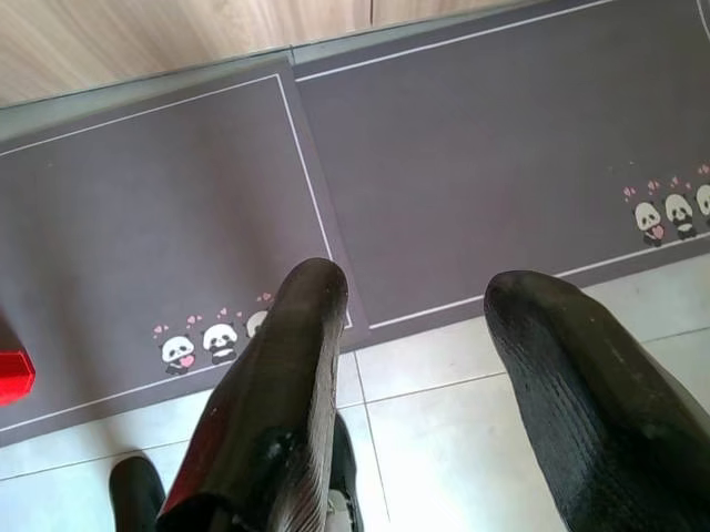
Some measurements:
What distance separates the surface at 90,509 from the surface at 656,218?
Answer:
roughly 944 millimetres
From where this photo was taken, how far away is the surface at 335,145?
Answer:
roughly 700 millimetres
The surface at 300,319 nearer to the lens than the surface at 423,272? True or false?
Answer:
true
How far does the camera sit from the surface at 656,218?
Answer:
roughly 683 millimetres
